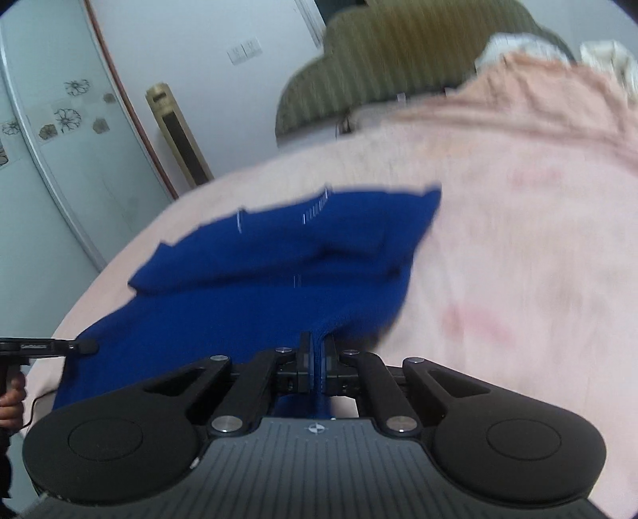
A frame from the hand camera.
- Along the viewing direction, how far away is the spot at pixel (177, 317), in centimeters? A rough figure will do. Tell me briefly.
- The spot at pixel (177, 317) sits 30 centimeters from the camera.
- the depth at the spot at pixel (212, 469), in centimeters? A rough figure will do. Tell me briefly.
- In camera coordinates, the spot at pixel (212, 469) has a depth of 4 centimeters.
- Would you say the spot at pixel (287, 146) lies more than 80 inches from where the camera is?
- no
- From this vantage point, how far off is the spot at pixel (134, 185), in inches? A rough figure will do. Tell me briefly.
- The camera is separated from the spot at pixel (134, 185) by 52 inches.
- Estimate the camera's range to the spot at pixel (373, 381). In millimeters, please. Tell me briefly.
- The spot at pixel (373, 381) is at a depth of 76 millimeters.
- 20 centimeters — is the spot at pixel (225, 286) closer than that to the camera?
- no
